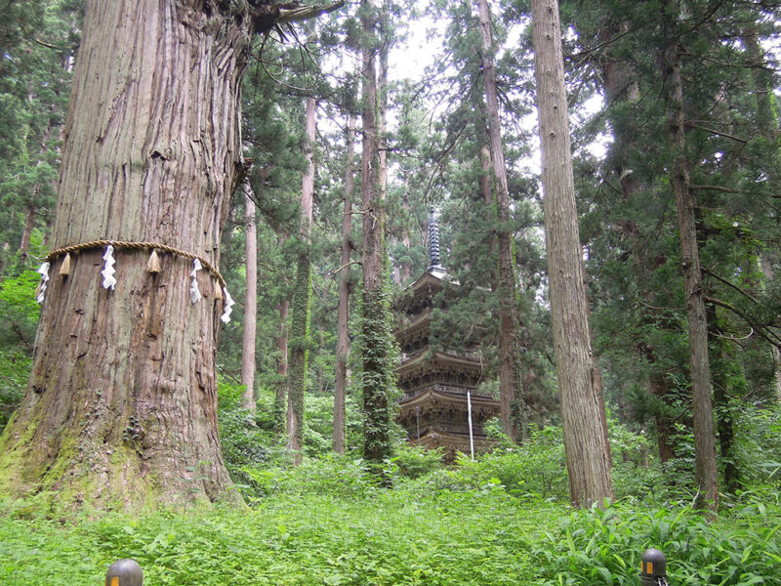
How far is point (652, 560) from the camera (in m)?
2.77
